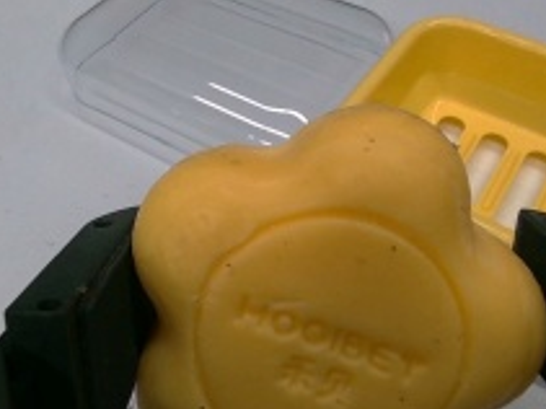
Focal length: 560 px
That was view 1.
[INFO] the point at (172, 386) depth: 8 centimeters
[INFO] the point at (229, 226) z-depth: 7 centimeters
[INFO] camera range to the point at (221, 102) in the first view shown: 25 centimeters
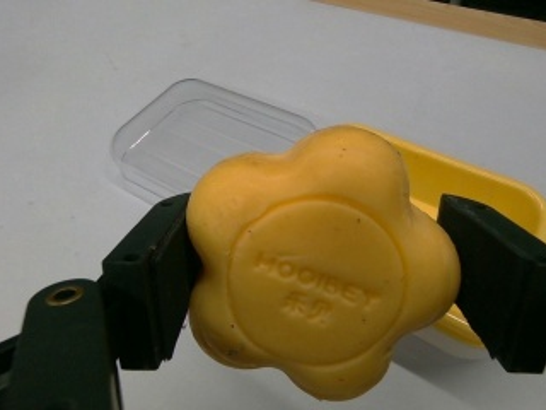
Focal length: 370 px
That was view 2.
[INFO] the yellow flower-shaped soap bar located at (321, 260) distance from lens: 7 centimeters
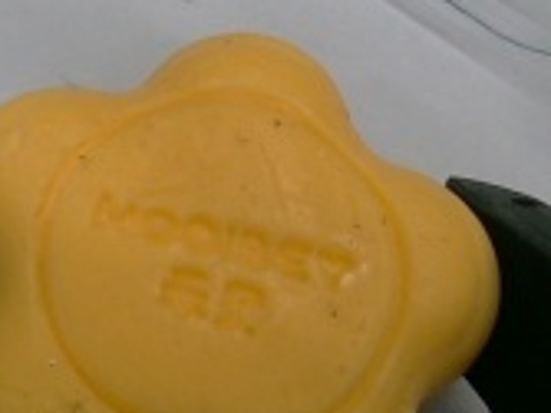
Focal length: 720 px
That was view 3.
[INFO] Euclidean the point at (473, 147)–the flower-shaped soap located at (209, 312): 7 centimeters
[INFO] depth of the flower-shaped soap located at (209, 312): 7 centimeters
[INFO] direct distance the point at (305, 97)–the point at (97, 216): 3 centimeters
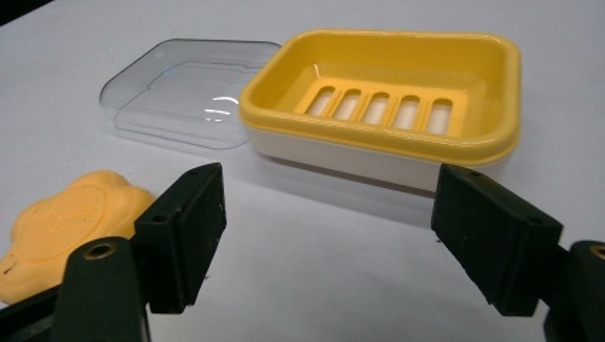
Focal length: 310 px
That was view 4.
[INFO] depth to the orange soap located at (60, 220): 13 centimeters
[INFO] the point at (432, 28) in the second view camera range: 34 centimeters
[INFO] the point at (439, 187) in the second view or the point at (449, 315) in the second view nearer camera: the point at (449, 315) in the second view
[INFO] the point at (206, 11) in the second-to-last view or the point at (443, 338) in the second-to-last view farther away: the point at (206, 11) in the second-to-last view
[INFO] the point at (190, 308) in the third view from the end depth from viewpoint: 8 centimeters
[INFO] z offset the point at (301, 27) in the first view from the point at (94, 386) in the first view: 20 centimeters
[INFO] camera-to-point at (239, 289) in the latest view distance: 13 centimeters
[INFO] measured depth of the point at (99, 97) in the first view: 25 centimeters
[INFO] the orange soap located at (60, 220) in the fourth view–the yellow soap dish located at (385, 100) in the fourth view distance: 17 centimeters
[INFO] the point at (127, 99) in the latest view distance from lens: 25 centimeters
